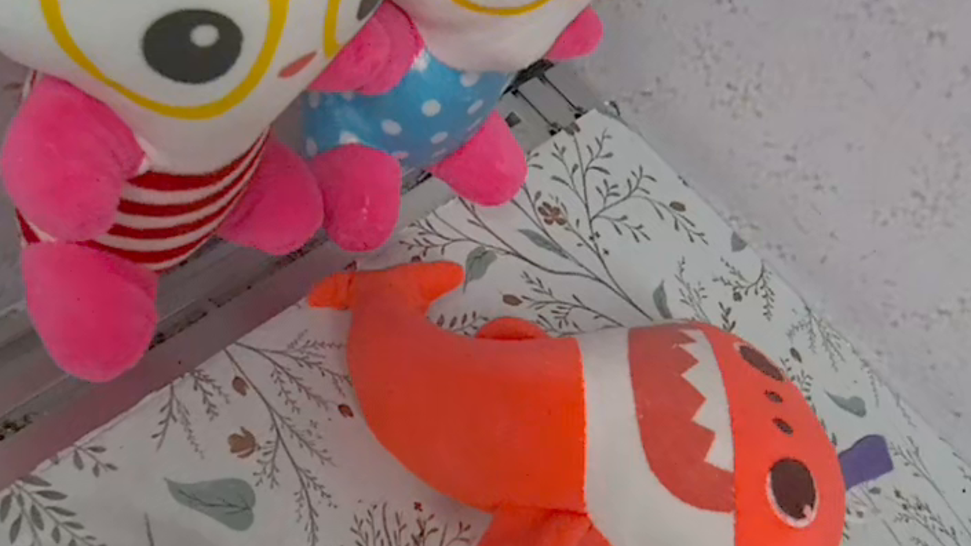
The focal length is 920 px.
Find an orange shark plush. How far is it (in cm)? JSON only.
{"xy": [648, 458], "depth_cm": 31.0}
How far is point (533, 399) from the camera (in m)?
0.33
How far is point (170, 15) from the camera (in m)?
0.19
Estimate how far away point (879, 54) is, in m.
0.46
